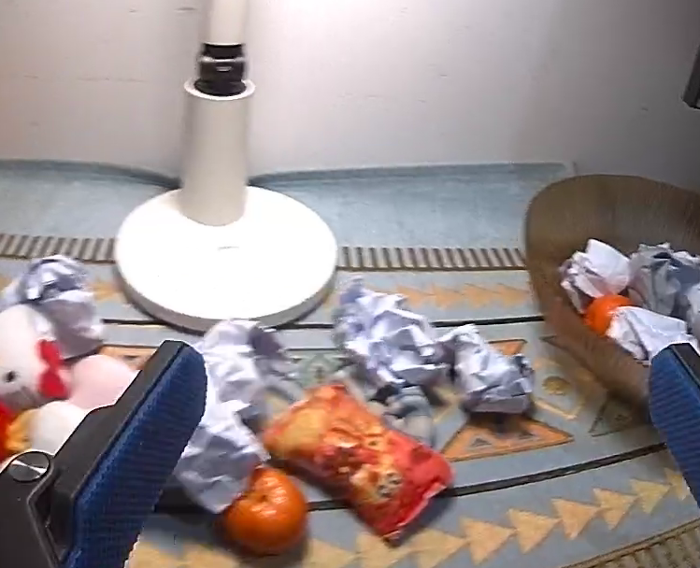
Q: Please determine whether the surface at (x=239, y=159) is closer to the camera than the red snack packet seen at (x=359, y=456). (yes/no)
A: No
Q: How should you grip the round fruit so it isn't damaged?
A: Gently, without squeezing hard
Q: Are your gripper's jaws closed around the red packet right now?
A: No, the red packet is lying on the patterned cloth.
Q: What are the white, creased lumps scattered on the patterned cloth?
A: They are crumpled balls of paper.
